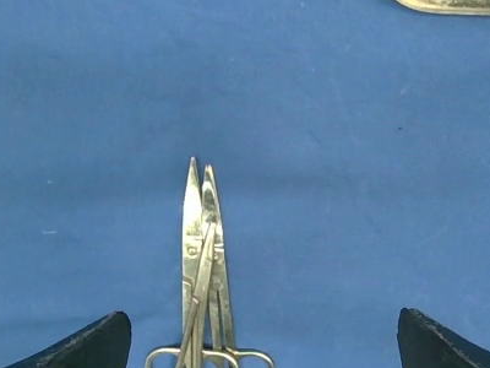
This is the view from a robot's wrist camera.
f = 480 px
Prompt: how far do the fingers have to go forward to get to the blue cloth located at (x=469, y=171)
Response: Approx. 4.3 in.

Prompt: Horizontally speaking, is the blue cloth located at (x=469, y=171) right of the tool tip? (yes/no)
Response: yes

